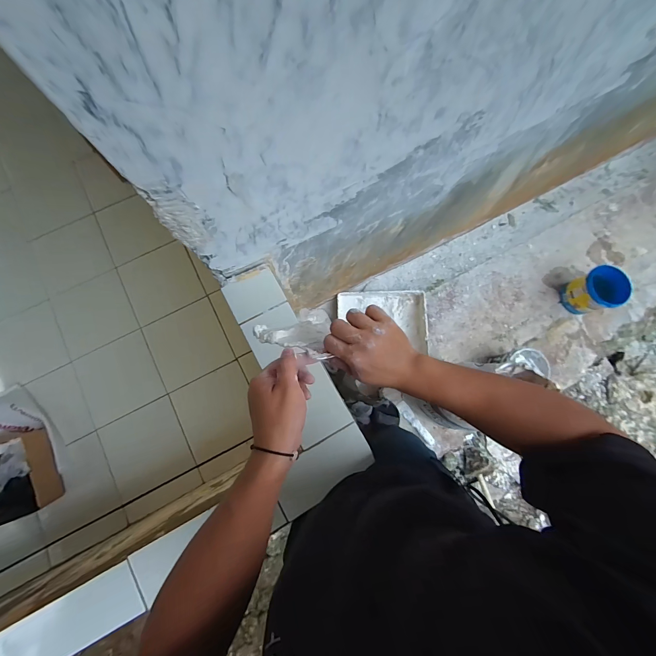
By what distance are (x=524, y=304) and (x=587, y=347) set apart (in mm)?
311

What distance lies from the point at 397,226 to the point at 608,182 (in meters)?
1.333

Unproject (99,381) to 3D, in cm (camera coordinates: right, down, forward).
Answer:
(-92.3, 21.7, 123.4)

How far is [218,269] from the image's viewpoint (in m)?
0.658

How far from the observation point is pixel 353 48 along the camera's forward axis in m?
0.365

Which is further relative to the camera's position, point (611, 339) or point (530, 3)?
point (611, 339)

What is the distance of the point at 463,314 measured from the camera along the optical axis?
1.313 meters

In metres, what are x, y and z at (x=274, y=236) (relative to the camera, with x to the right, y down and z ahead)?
(-0.112, -0.193, 0.645)

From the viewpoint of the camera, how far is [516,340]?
4.247 feet

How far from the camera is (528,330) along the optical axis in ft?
4.272

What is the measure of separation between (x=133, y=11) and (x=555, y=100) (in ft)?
2.930

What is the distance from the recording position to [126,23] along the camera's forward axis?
254 mm

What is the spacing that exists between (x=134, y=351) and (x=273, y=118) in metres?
1.181

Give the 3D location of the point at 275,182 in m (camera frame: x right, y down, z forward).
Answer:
(-0.087, -0.240, 0.505)

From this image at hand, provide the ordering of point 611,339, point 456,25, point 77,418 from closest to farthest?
point 456,25
point 77,418
point 611,339

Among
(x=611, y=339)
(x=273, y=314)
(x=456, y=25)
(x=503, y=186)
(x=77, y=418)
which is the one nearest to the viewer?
(x=456, y=25)

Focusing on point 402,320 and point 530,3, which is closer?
point 530,3

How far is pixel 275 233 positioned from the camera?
0.637 metres

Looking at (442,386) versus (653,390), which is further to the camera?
(653,390)

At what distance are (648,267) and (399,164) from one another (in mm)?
1468

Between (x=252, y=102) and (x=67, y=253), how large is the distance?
137.8cm

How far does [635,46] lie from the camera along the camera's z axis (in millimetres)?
682

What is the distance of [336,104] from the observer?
16.70 inches
